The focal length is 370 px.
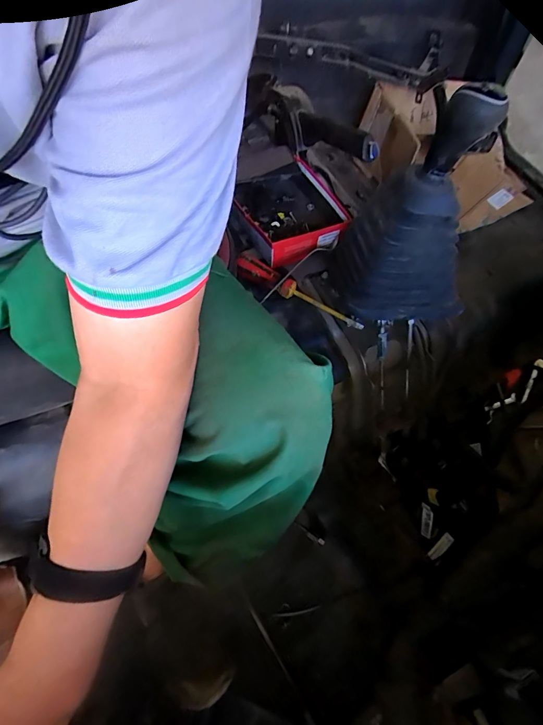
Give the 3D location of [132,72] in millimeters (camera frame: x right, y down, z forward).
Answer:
(-54, -111, 140)

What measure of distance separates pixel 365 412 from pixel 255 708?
0.420 m

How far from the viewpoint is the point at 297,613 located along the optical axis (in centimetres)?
55.3

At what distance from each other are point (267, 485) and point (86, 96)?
0.229 metres

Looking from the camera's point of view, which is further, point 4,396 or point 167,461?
point 4,396

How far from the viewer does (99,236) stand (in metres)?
0.174

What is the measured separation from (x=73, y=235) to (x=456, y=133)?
36.6 cm

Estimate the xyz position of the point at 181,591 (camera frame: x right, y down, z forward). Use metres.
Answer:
(-0.123, 0.311, 0.496)

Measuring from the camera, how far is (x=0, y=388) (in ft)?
1.301

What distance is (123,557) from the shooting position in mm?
246

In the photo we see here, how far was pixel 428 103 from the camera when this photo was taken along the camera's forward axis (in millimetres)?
885

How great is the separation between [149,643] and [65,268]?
0.534 m

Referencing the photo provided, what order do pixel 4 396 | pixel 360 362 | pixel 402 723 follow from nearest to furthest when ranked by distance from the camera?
1. pixel 402 723
2. pixel 4 396
3. pixel 360 362

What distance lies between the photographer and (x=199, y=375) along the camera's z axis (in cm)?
25.7

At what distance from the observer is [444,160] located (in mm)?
377

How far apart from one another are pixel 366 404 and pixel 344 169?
1.898 ft

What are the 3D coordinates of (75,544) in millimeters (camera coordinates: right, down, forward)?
(-127, 117, 236)

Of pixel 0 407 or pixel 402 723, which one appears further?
pixel 0 407

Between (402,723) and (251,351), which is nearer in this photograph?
(251,351)

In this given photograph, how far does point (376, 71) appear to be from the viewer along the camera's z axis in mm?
771

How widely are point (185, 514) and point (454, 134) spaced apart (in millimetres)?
439

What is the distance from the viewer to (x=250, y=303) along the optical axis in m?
0.304

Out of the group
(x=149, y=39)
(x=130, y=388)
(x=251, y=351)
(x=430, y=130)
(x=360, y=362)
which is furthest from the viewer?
(x=430, y=130)
